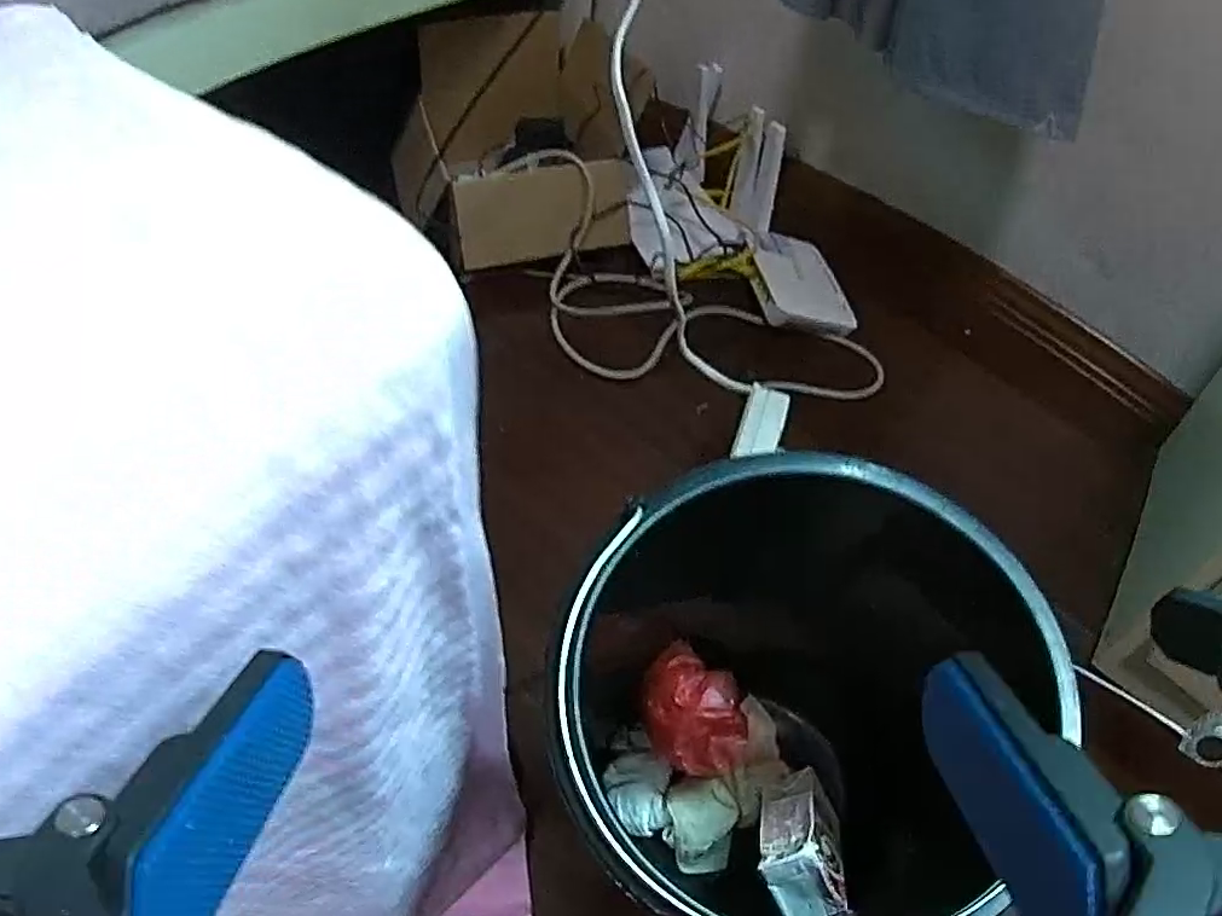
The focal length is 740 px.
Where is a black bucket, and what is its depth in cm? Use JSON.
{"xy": [816, 574], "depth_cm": 41.9}
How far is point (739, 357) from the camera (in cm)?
75.4
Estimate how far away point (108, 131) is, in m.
0.167
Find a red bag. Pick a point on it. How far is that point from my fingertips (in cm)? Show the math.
Where the fingertips would meet: at (612, 641), depth: about 13.1 cm
Red bag: at (695, 722), depth: about 42.0 cm
Forward = object depth - fingertip depth = 42.0 - 13.1 = 28.9 cm
Right of the fingertips: about 4.9 cm
Down from the fingertips: about 12.8 cm
Straight-line distance = sqrt(forward^2 + right^2 + down^2) = sqrt(28.9^2 + 4.9^2 + 12.8^2) = 32.0 cm
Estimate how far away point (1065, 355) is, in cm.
76.4
